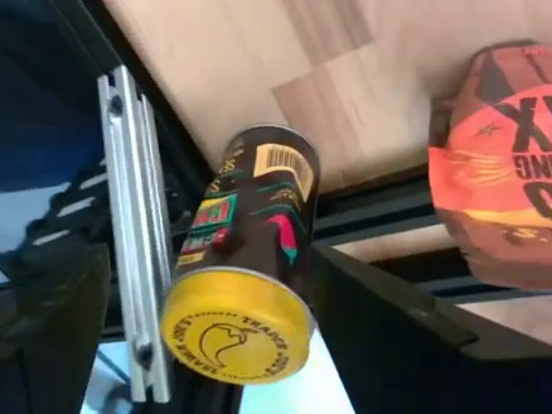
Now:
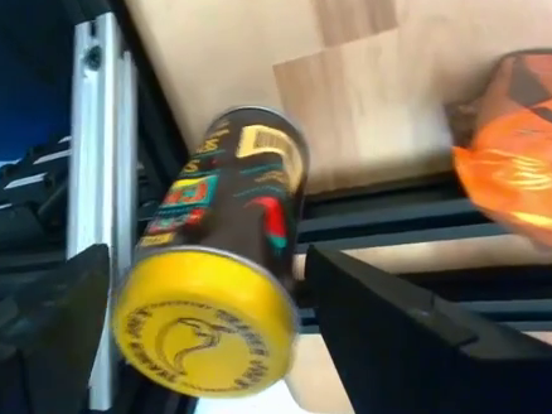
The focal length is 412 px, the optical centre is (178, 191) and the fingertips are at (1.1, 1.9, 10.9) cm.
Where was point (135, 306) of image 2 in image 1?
[178, 317]
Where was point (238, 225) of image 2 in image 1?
[257, 243]
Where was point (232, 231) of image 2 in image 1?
[252, 249]
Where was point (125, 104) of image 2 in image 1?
[147, 139]
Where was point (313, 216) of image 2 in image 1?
[326, 214]
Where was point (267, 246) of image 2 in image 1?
[281, 260]
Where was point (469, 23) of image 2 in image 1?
[439, 28]
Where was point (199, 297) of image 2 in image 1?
[228, 307]
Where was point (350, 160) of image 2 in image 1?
[356, 159]
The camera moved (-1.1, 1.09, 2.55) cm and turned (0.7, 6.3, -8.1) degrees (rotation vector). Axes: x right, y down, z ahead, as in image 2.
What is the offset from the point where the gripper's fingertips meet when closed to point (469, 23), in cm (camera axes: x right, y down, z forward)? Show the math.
In image 1: (439, 28)
Lens distortion: small
Corrected for the turn = (439, 28) rotated by (-0.7, -6.3, 8.1) degrees = (397, 76)
Parallax in x = 397 - 469 = -72 px
Pixels from centre = 397 - 178 = 219 px
Depth = (focal length * move right - pixels from centre * move ahead) / parallax = (412 * (-1.1) - 219 * 2.55) / (-72) = (-453.2 - 558.45) / (-72) = -1011.65 / (-72) = 14.1 cm
Right of the camera = (x - centre x) * depth / focal length = (469 - 178) * 14.1 / 412 = 10.0 cm
Down from the camera = (y - centre y) * depth / focal length = (23 - 191) * 14.1 / 412 = -5.7 cm
From the fingertips = (right, down, depth) - fingertips = (10.0, -5.7, 14.1) - (1.1, 1.9, 10.9) = (8.9, -7.6, 3.2) cm
Between the fingers? no
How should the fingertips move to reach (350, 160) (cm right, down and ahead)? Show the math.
In image 1: (356, 159)
Lens distortion: small
Corrected for the turn = (356, 159) rotated by (-0.7, -6.3, 8.1) degrees = (307, 186)
Parallax in x = 307 - 350 = -43 px
Pixels from centre = 307 - 178 = 129 px
Depth = (focal length * move right - pixels from centre * move ahead) / parallax = (412 * (-1.1) - 129 * 2.55) / (-43) = (-453.2 - 328.95) / (-43) = -782.15 / (-43) = 18.2 cm
Right of the camera = (x - centre x) * depth / focal length = (350 - 178) * 18.2 / 412 = 7.6 cm
Down from the camera = (y - centre y) * depth / focal length = (160 - 191) * 18.2 / 412 = -1.4 cm
From the fingertips = (right, down, depth) - fingertips = (7.6, -1.4, 18.2) - (1.1, 1.9, 10.9) = (6.5, -3.3, 7.3) cm
Between the fingers? no
